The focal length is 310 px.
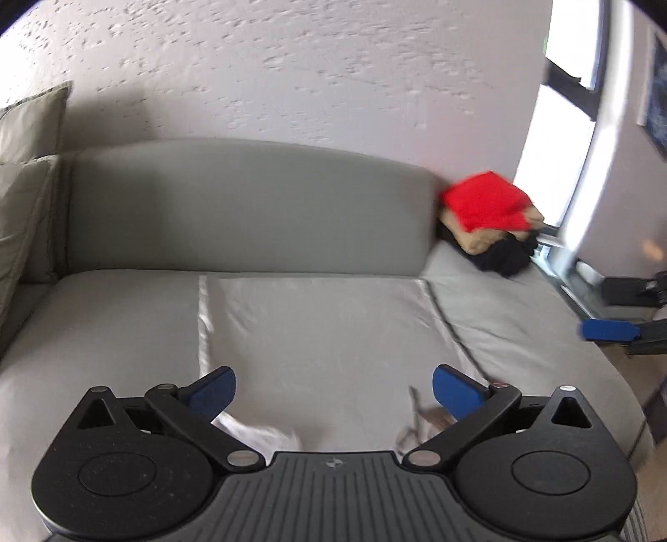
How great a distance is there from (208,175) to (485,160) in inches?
28.73

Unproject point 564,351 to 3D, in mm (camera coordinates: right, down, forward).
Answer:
(385, 92, 417)

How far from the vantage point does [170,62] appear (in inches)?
19.18

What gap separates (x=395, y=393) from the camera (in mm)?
384

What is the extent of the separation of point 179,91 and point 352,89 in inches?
16.15

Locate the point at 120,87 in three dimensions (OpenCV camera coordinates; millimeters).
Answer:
(-521, -505, 485)

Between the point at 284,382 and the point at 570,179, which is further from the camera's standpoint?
the point at 570,179

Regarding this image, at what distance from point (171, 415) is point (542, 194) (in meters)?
1.29

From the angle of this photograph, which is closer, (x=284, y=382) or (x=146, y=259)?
(x=284, y=382)

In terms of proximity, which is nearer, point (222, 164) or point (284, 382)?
point (284, 382)

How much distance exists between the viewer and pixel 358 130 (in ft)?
2.22

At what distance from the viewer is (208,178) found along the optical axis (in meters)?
0.56

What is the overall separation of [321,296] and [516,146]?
750mm

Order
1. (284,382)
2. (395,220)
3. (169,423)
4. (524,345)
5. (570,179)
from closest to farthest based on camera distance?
(169,423) → (284,382) → (524,345) → (395,220) → (570,179)

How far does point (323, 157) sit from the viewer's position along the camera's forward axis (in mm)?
604

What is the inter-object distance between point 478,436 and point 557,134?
122.8 cm

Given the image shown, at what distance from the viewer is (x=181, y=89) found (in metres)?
0.54

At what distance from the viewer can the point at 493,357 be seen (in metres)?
0.47

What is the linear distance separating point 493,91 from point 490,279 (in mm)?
543

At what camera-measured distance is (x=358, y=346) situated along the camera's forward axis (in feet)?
1.50

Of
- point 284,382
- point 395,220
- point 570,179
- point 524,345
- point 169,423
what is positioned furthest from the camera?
point 570,179

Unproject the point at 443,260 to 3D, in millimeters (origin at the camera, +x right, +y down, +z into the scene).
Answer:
(242, -82, 671)

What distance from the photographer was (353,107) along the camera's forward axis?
64.1 centimetres
